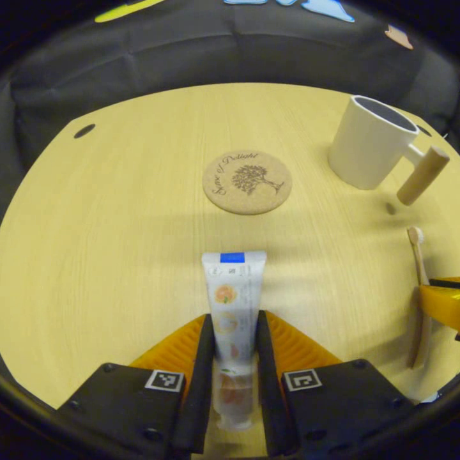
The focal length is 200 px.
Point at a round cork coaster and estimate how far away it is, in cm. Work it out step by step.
Pixel: (248, 177)
Edges: (202, 182), (291, 182)
Size in the image = 291 - 202 = 89 px
Actual size ~ 10.0 cm
Depth = focal length * actual size / size in the image = 200 * 10.0 / 89 = 22.5 cm
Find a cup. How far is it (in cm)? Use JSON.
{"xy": [375, 136], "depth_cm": 14.4}
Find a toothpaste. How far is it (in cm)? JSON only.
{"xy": [233, 269], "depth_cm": 10.7}
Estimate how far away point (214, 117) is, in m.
0.28
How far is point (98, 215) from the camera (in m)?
0.20
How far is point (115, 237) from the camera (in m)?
0.19
